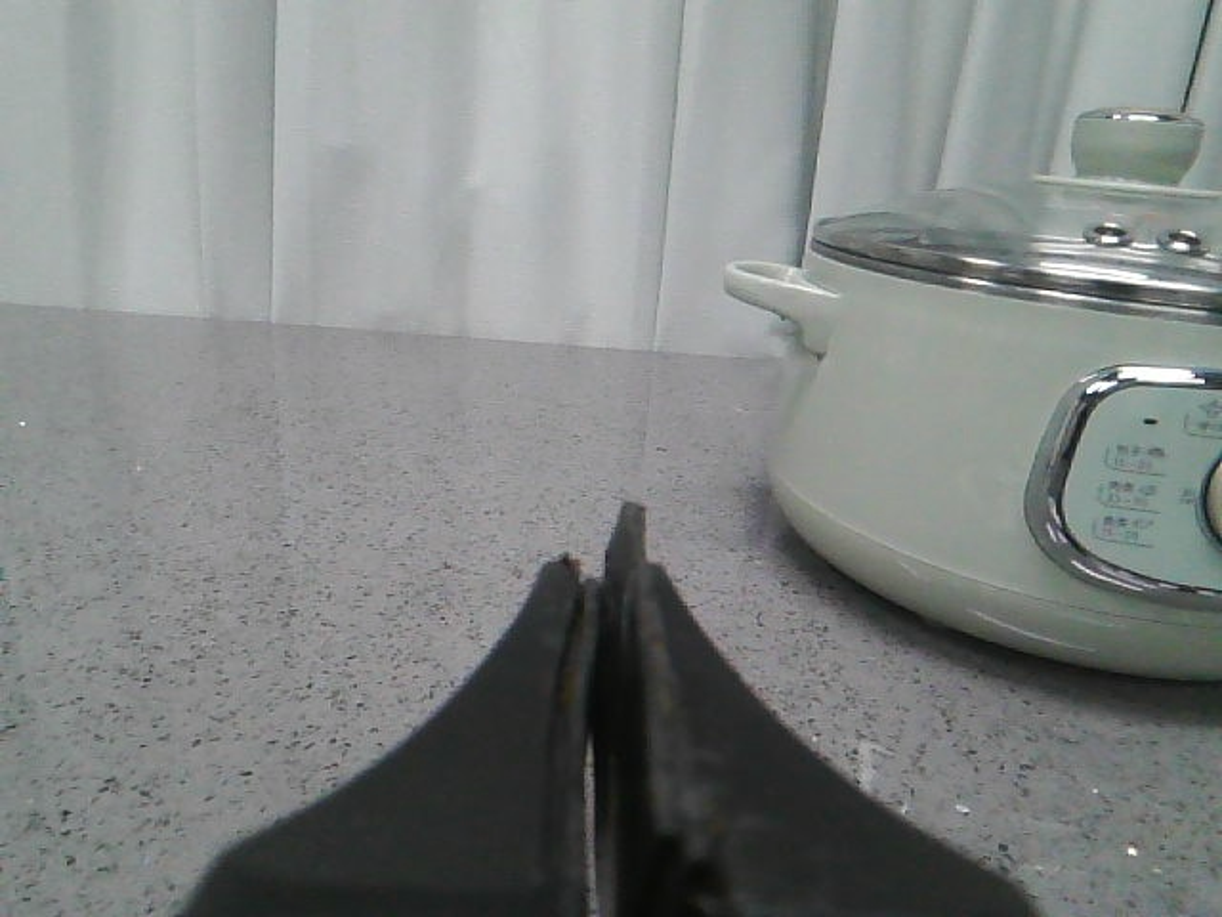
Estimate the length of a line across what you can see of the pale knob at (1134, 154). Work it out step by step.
Physical size ~ 2.6 cm
Endpoints: (1132, 181), (1139, 111)
Size in pixels = sqrt((1139 - 1132)**2 + (181 - 111)**2) = 70 px
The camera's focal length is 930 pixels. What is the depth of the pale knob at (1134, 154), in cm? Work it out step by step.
Depth = focal length * physical size / size in pixels = 930 * 2.6 / 70 = 34.5 cm
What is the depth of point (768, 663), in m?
0.324
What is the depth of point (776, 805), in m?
0.067
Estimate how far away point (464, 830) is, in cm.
6.2
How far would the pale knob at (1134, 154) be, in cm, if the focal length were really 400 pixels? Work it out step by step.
Depth = focal length * physical size / size in pixels = 400 * 2.6 / 70 = 14.9 cm
